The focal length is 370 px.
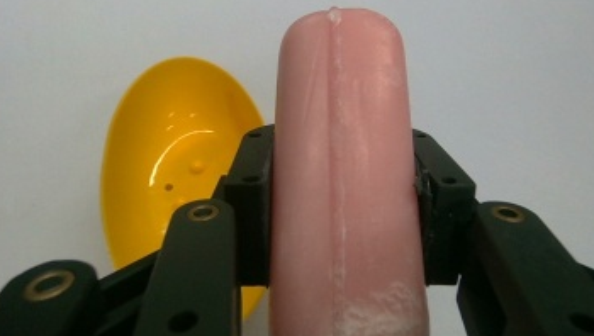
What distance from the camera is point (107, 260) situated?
19.2 cm

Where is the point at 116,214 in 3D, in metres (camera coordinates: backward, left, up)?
(-0.151, 0.073, -0.019)

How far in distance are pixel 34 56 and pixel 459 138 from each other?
0.283 meters

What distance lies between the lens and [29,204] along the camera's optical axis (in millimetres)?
201

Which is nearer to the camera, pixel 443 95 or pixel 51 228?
pixel 51 228

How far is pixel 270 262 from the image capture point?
0.085 m

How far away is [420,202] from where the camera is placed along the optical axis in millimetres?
83

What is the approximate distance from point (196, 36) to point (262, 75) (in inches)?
2.21

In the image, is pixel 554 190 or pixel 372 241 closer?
pixel 372 241

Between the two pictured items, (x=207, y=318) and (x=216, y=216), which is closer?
(x=207, y=318)

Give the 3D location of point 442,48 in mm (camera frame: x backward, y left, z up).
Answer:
(-278, -112, 92)

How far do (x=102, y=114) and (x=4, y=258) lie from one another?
0.092 metres

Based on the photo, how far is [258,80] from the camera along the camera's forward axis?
247 mm

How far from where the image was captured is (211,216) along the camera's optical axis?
0.076m

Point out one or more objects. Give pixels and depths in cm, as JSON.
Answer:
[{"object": "yellow bowl", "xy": [170, 156], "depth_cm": 19.0}, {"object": "pink sausage", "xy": [345, 190], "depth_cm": 7.9}]

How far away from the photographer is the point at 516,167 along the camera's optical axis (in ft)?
0.781

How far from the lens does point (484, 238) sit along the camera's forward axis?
69mm

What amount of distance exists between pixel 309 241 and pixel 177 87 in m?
0.138
